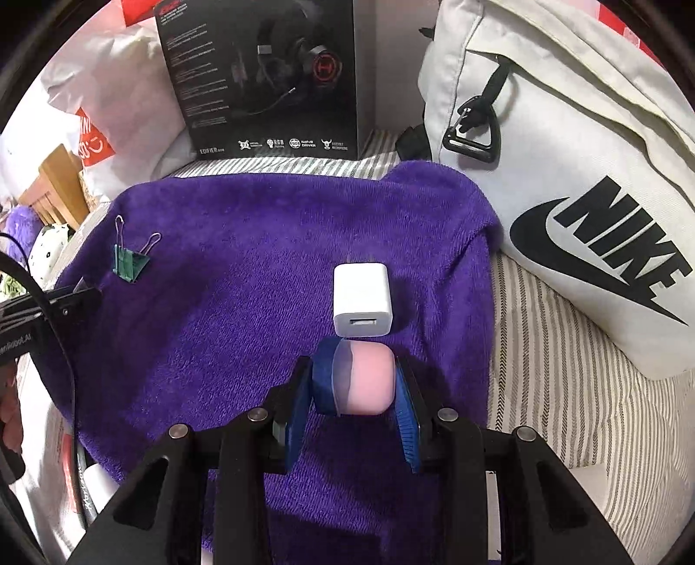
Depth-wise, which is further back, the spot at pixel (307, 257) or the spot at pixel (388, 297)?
The spot at pixel (307, 257)
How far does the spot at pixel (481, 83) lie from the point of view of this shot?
0.101 metres
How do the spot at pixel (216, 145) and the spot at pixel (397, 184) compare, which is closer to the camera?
The spot at pixel (397, 184)
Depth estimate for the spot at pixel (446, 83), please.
0.120 metres
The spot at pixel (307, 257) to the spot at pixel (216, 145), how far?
0.219 metres
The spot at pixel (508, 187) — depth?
0.126 metres
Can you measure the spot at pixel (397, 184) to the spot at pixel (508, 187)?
0.069 metres
